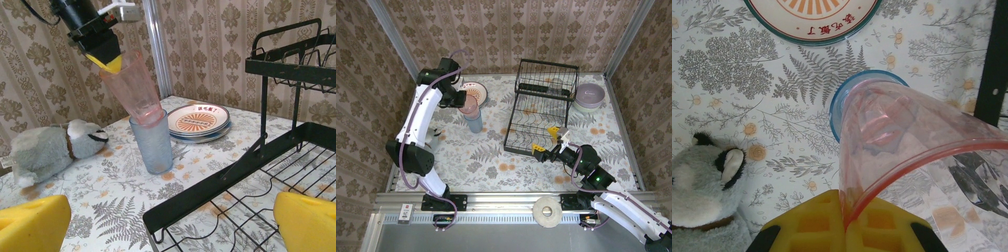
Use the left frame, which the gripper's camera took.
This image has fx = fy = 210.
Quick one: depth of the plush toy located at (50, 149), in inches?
Estimated at 20.1 in.
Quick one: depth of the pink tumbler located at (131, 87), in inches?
Estimated at 14.2 in.
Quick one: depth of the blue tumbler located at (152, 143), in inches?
Estimated at 16.9 in.
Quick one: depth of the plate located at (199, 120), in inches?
Estimated at 25.1 in.
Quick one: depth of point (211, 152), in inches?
Estimated at 20.5 in.
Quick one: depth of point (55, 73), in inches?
Estimated at 27.0 in.
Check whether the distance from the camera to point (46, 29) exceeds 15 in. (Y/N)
Y
